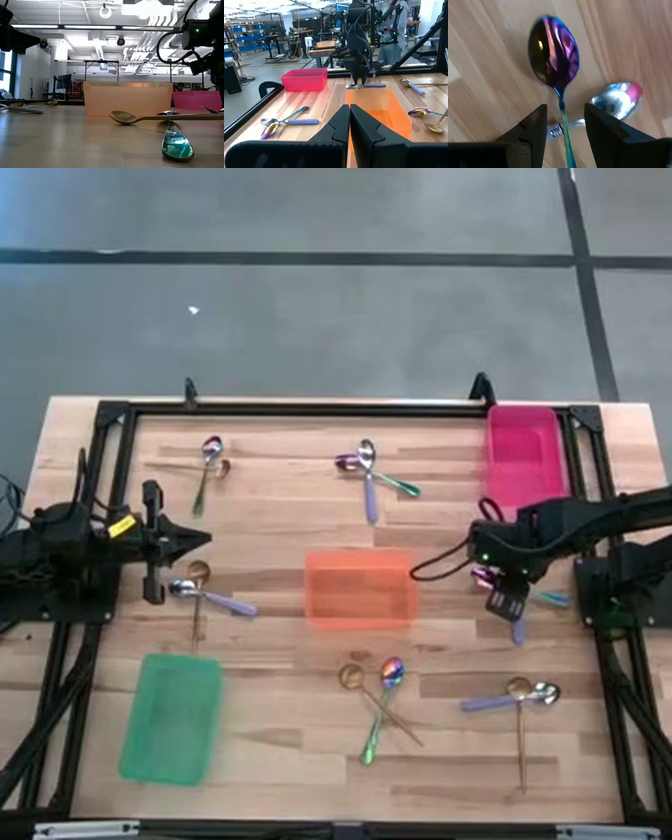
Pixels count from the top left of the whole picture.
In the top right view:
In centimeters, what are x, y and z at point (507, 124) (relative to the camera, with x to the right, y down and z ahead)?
(-4.7, 3.6, 13.3)

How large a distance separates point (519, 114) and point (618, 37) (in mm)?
101

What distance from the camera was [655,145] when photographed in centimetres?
4.4

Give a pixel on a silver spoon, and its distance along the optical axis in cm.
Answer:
(617, 103), 12.5 cm

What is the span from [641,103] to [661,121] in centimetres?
2.7

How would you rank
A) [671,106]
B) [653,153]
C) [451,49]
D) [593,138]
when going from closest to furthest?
[653,153] → [593,138] → [451,49] → [671,106]

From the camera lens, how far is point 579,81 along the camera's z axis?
0.12 m

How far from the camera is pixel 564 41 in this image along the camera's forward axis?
10.1 cm

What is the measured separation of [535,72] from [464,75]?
2.36 inches

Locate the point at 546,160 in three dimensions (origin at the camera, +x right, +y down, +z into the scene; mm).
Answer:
(-14, 74, 146)

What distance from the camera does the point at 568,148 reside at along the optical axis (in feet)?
0.44

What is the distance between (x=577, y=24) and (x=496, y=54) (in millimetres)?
65

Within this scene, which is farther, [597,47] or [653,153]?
[597,47]

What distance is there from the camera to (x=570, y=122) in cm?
13.4

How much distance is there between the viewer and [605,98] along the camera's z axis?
12.5 cm

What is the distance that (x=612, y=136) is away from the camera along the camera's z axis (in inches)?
2.63

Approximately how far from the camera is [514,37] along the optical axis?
0.11 metres

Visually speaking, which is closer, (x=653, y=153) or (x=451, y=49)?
(x=653, y=153)
